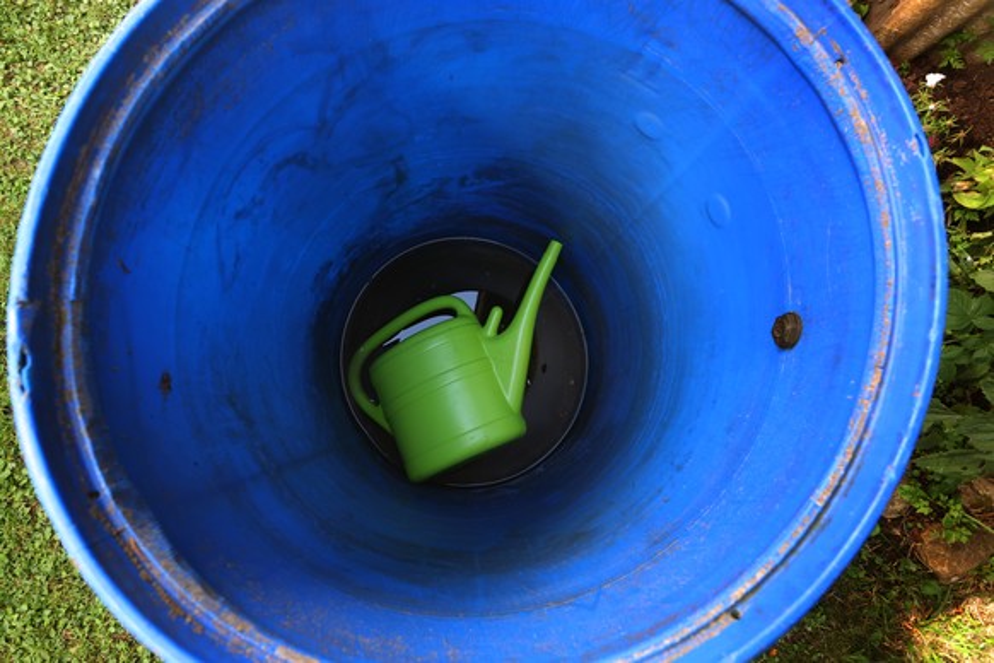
Could a parallel gripper set to 0.05 m close around the watering can handle at (x=388, y=335)?
Answer: Yep.
how long the green watering can at (x=451, y=378) is?
Answer: 0.43 m.
In the real world, how long is the watering can spout at (x=520, y=332)?
Answer: 0.29 m.
Tell me the actual length of the watering can handle at (x=388, y=335).
Answer: 0.26 m.
What is the distance between the watering can spout at (x=520, y=332) and the watering can handle at (x=388, y=335), measured point to point?
Answer: 0.25 m.
